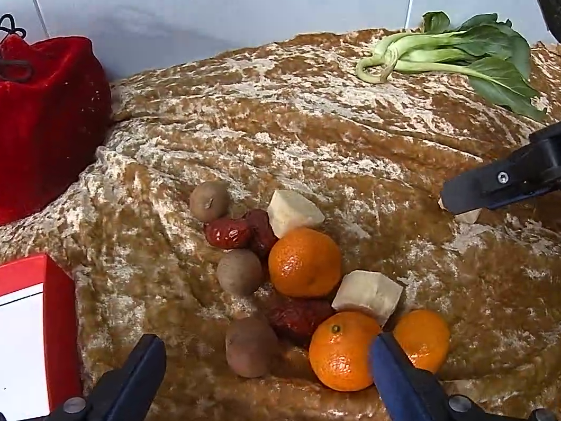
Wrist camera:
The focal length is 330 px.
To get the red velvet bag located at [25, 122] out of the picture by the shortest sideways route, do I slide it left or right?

left

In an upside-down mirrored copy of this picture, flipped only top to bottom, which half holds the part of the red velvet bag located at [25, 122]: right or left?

left

